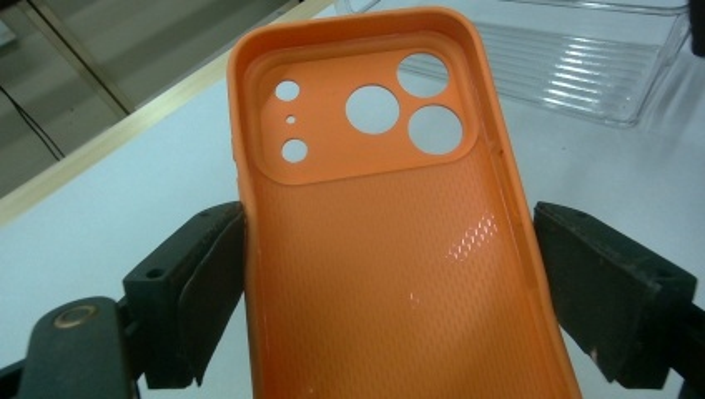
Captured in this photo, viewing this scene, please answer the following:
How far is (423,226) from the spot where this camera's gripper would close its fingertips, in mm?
23

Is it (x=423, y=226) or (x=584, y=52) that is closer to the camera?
(x=423, y=226)

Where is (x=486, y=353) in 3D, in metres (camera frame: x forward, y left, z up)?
(0.084, -0.031, -0.036)

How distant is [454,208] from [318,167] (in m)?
0.037

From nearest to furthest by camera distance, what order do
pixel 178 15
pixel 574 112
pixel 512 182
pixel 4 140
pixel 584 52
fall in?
1. pixel 512 182
2. pixel 574 112
3. pixel 584 52
4. pixel 4 140
5. pixel 178 15

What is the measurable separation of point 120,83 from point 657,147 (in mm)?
1523

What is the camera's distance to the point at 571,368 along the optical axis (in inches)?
3.09

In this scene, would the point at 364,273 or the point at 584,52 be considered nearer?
the point at 364,273

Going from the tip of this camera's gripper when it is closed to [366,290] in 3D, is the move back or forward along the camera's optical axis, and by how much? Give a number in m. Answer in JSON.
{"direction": "back", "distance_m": 0.025}

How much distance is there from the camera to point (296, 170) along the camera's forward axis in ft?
0.316

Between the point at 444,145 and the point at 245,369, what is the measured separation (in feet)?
0.612

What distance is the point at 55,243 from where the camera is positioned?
28.4cm

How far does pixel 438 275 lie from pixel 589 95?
0.233m

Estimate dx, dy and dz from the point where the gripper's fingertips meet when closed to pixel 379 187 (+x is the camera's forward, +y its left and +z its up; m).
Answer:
(-0.018, 0.003, 0.011)

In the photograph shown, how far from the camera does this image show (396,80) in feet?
0.338

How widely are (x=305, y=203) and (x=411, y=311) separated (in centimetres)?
3.8

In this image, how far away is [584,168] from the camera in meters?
0.215

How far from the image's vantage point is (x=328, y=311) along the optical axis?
0.286 feet

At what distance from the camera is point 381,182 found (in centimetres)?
9.6

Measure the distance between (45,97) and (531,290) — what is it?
58.88 inches

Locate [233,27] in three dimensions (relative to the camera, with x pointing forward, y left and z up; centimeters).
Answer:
(151.0, 50.3, 72.5)

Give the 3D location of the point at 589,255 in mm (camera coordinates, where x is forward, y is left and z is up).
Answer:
(69, -45, -11)

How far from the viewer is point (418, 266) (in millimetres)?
90

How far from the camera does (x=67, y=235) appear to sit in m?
0.286

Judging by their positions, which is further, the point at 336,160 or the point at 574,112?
the point at 574,112

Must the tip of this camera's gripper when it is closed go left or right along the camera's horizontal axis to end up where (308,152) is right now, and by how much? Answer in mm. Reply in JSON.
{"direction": "left", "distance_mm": 22}

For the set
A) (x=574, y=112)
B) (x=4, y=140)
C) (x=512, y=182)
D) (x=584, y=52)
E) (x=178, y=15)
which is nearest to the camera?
(x=512, y=182)
